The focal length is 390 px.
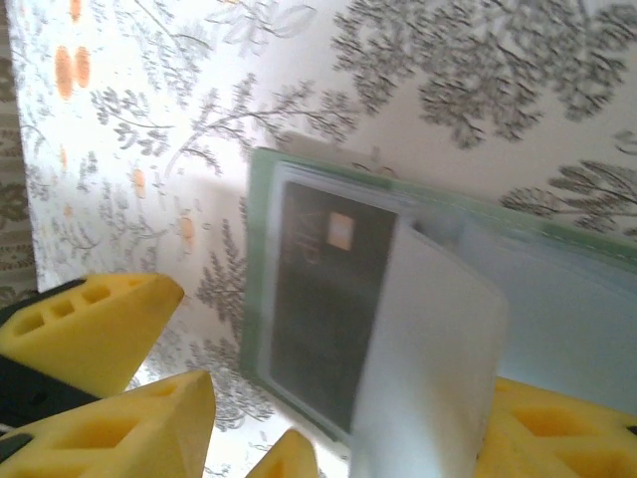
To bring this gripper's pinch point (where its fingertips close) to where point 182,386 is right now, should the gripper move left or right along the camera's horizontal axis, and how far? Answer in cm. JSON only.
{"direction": "left", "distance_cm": 3.0}

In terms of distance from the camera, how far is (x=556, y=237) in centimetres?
9.3

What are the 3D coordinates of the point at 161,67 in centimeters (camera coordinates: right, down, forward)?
(-8.3, -8.9, 20.0)

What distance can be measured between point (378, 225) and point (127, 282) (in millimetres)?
107

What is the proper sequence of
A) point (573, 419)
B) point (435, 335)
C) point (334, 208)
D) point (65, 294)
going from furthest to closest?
1. point (65, 294)
2. point (334, 208)
3. point (435, 335)
4. point (573, 419)

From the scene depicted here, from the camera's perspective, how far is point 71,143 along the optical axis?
0.305m

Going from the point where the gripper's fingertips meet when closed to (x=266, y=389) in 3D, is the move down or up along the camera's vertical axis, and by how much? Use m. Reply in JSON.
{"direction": "down", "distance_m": 0.034}

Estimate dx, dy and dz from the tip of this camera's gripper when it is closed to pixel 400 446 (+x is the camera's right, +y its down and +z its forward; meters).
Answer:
(0.021, 0.023, 0.015)

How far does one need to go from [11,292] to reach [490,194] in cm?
59.8

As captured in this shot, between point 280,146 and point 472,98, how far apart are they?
0.245 ft

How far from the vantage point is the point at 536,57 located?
91mm

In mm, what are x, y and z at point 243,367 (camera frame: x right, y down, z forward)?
(-38, 63, 188)

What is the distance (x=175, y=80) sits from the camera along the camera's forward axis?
193 millimetres

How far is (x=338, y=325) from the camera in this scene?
13.5cm

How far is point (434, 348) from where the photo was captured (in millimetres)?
96

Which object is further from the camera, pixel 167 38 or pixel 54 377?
pixel 167 38

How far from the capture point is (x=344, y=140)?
131 millimetres

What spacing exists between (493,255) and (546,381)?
0.114ft

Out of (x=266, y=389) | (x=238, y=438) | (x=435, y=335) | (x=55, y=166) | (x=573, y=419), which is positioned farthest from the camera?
(x=55, y=166)

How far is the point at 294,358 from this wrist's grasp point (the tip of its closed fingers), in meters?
0.067

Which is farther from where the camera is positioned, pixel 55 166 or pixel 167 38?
pixel 55 166

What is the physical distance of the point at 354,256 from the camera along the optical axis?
12.4cm

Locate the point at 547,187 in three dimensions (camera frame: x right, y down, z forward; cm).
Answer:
(5.5, -1.2, 9.3)

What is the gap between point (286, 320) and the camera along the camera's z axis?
0.157 m

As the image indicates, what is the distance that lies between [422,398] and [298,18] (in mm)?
129

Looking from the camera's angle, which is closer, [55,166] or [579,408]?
[579,408]

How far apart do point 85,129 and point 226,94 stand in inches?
6.88
